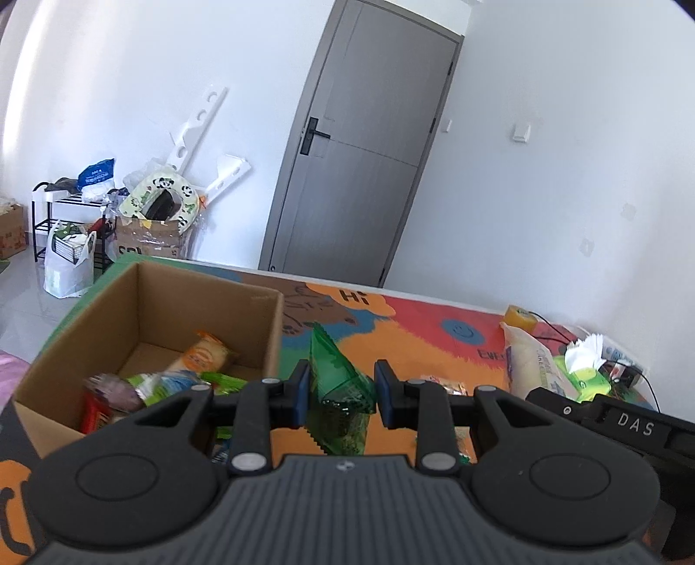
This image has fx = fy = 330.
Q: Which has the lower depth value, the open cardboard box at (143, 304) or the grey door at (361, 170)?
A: the open cardboard box
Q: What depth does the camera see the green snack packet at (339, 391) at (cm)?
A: about 12.5 cm
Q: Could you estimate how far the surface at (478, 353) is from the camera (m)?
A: about 0.505 m
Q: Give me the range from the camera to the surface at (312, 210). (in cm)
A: about 185.1 cm
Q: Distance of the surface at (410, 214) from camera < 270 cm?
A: yes
